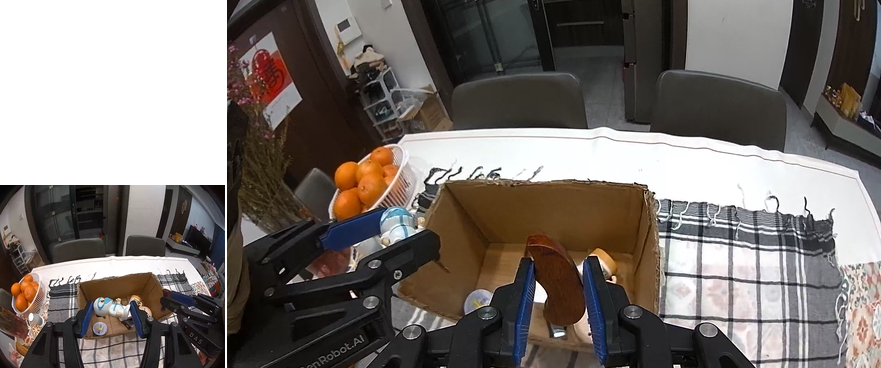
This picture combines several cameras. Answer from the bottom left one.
Between the open cardboard box at column 118, row 286 and point column 170, row 290, the one more in the foreground is the open cardboard box at column 118, row 286.
Of point column 161, row 278 and the round tin at column 100, row 327, the one sitting further away is point column 161, row 278.
Measured from the camera, point column 118, row 234 is one thousand three hundred forty-nine millimetres away.
Seen from the camera, of point column 85, row 210 and the white table at column 112, row 265 the further one is point column 85, row 210.
Between the open cardboard box at column 118, row 286 and the white table at column 112, row 265, the distance is two hundred forty-five millimetres.
The z-distance from the camera to point column 154, row 254 is six hundred sixteen millimetres.
Point column 66, row 303 sits three hundred thirty-eight millimetres from the camera.
